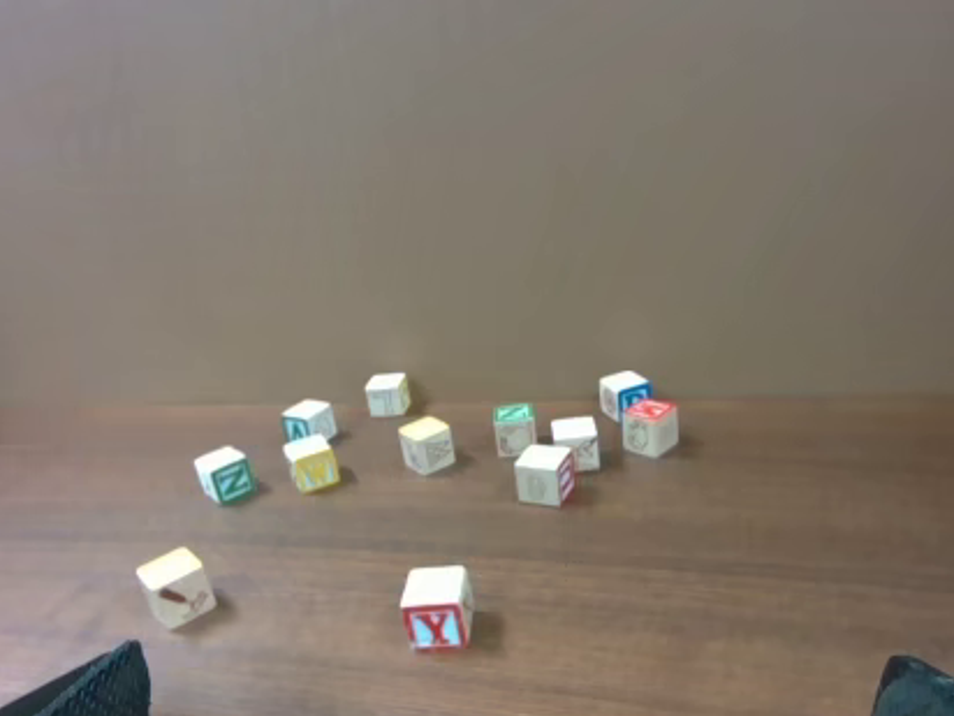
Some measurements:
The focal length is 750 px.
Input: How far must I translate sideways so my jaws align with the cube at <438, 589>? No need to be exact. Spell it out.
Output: Four centimetres left
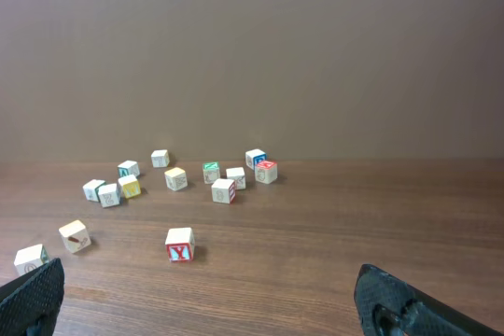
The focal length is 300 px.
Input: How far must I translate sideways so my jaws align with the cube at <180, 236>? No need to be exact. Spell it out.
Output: Four centimetres left
